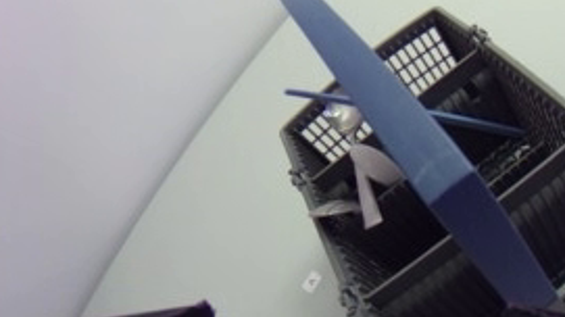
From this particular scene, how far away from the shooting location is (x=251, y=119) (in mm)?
635

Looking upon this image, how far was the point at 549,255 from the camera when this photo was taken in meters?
0.236

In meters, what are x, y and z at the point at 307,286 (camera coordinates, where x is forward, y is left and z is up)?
(0.410, -0.021, -0.114)

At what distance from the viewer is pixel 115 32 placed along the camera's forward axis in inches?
24.81

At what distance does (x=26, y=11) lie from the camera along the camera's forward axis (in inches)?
21.75

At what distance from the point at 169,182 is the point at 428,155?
1.982ft

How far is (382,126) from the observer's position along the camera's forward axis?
0.141 meters

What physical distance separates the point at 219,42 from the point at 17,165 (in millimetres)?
354

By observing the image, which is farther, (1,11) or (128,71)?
(128,71)

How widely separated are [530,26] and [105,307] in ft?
2.140

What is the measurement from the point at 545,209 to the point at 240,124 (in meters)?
0.478

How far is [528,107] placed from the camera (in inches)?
10.22

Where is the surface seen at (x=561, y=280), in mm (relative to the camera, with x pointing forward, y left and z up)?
(252, -174, -76)

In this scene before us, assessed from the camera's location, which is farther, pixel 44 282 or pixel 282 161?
pixel 44 282

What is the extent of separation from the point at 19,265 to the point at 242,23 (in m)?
0.507

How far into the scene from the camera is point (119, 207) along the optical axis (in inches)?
27.46

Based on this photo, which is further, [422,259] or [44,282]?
[44,282]

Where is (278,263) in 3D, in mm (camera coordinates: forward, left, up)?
(450, 5, -101)

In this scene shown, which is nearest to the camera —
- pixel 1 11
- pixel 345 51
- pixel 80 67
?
pixel 345 51

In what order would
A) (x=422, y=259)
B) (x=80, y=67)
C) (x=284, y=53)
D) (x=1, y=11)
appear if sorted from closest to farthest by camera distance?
(x=422, y=259), (x=1, y=11), (x=80, y=67), (x=284, y=53)

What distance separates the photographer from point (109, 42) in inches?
24.81

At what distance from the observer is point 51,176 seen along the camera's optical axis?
629mm

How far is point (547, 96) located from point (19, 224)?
2.204 ft
